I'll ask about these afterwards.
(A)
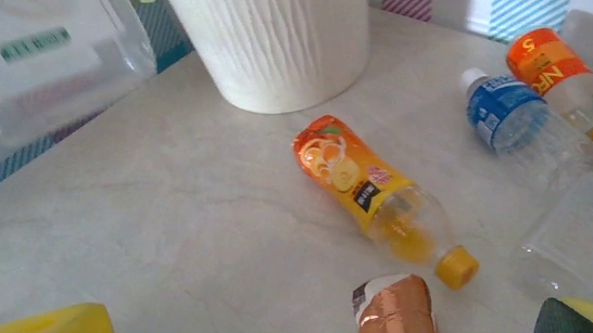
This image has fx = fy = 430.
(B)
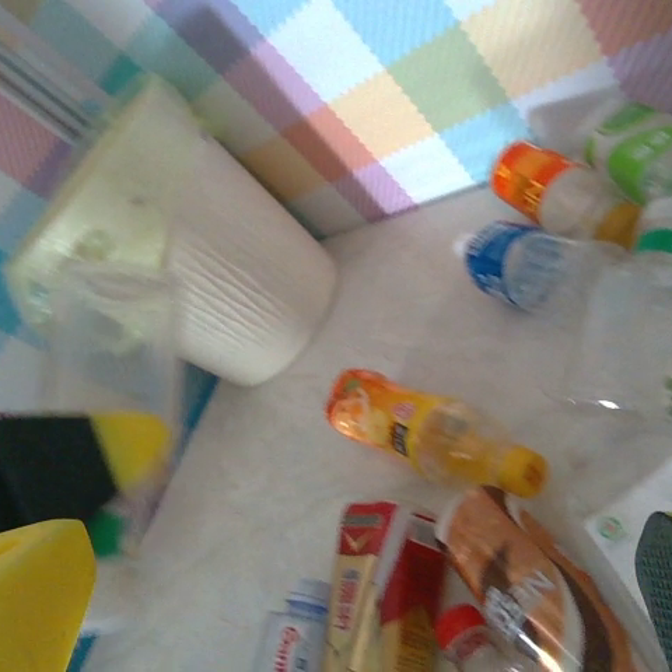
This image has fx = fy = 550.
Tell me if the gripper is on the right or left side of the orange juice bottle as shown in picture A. left
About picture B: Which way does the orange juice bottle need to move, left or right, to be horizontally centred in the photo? left
